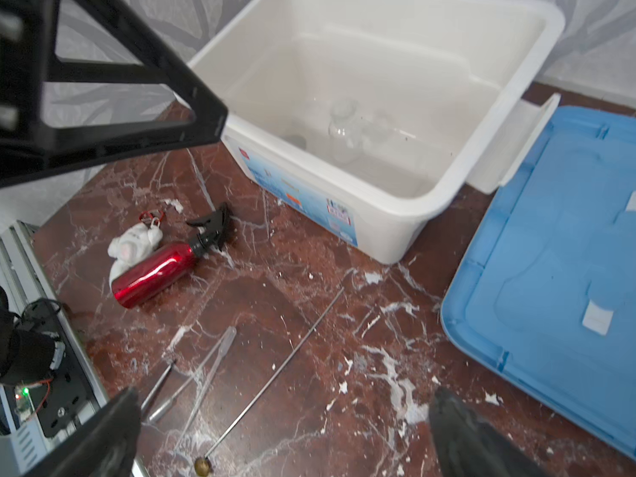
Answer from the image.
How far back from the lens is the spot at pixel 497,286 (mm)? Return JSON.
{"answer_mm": 347}

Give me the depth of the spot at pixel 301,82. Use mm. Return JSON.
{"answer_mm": 475}

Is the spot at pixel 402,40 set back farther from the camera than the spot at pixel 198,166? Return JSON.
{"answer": false}

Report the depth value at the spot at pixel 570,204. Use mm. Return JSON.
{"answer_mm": 374}

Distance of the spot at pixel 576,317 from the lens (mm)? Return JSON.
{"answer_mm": 326}

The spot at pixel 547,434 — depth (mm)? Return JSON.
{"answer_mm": 295}

